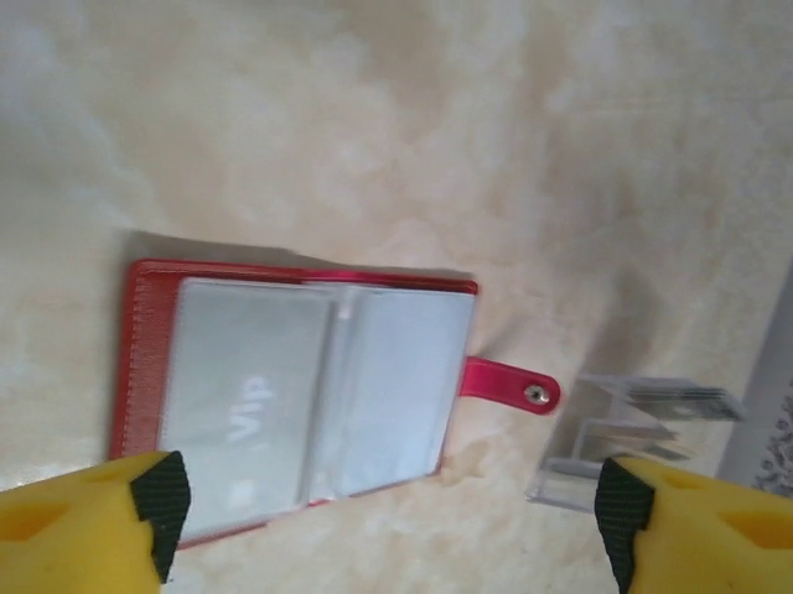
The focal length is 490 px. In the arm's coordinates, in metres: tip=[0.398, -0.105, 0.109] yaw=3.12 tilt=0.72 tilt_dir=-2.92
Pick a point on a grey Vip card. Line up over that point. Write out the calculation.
Grey Vip card: at (249, 339)
Where the gripper would land: (217, 347)
Gap right in the picture: about 0.011 m
Gap up in the picture: about 0.000 m
Picture right, in the arm's axes = (cos(yaw), sin(yaw)) = (cos(3.12), sin(3.12)) = (-1.000, 0.022)
Picture up, in the arm's axes = (-sin(yaw), cos(yaw)) = (-0.022, -1.000)
Move = gap right * picture right + gap up * picture up = 0.011 * (-1.000, 0.022) + 0.000 * (-0.022, -1.000) = (-0.011, 0.000) m
Target = tip + move = (0.398, -0.105) + (-0.011, 0.000) = (0.387, -0.105) m
Length of the move = sqrt((-0.011)^2 + 0.000^2) = 0.011 m
Already lined up (within 0.02 m)? 0.011 < 0.02, so yes
